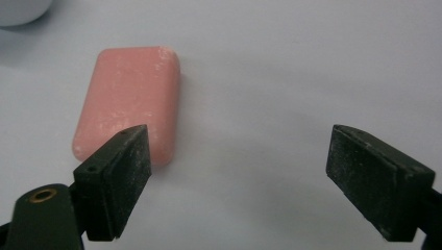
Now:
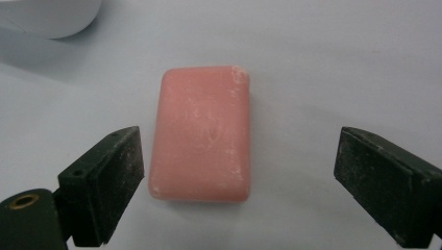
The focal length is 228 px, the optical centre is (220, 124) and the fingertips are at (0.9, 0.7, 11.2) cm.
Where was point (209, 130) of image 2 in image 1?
[132, 97]
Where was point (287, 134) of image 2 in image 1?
[214, 109]
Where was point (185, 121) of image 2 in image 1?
[111, 90]
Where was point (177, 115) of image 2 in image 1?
[105, 85]
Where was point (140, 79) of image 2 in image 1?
[85, 65]
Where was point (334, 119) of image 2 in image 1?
[258, 95]
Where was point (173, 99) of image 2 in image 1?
[104, 73]
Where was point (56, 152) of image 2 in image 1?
out of view
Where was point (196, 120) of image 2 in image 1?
[121, 89]
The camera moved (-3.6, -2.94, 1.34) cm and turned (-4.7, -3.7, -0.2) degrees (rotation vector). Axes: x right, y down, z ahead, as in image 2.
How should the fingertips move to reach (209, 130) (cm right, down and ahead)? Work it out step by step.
Same point in image 1: (132, 97)
Lens distortion: small
With the camera's turn undone = (132, 97) rotated by (4.7, 3.7, 0.2) degrees = (148, 78)
Shift in x = 148 - 209 = -61 px
Pixels from centre = 148 - 220 = -72 px
Depth = (focal length · move right - pixels from centre · move ahead) / shift = (228 · (-3.6) - (-72) · 1.34) / (-61) = (-820.8 - (-96.48)) / (-61) = -724.32 / (-61) = 11.9 cm
Right of the camera = (x - centre x) · depth / focal length = (209 - 220) · 11.9 / 228 = -0.6 cm
Down from the camera = (y - centre y) · depth / focal length = (130 - 124) · 11.9 / 228 = 0.3 cm
From the fingertips = (right, down, depth) - fingertips = (-0.6, 0.3, 11.9) - (0.9, 0.7, 11.2) = (-1.5, -0.4, 0.7) cm
Would closing now pinch that exact spot? maybe
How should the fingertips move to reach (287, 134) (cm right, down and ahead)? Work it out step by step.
Same point in image 1: (214, 109)
Lens distortion: small
With the camera's turn undone = (214, 109) rotated by (4.7, 3.7, 0.2) degrees = (229, 90)
Shift in x = 229 - 287 = -58 px
Pixels from centre = 229 - 220 = 9 px
Depth = (focal length · move right - pixels from centre · move ahead) / shift = (228 · (-3.6) - 9 · 1.34) / (-58) = (-820.8 - 12.06) / (-58) = -832.86 / (-58) = 14.4 cm
Right of the camera = (x - centre x) · depth / focal length = (287 - 220) · 14.4 / 228 = 4.2 cm
Down from the camera = (y - centre y) · depth / focal length = (134 - 124) · 14.4 / 228 = 0.6 cm
From the fingertips = (right, down, depth) - fingertips = (4.2, 0.6, 14.4) - (0.9, 0.7, 11.2) = (3.3, -0.1, 3.2) cm
Would closing now pinch that exact spot? no
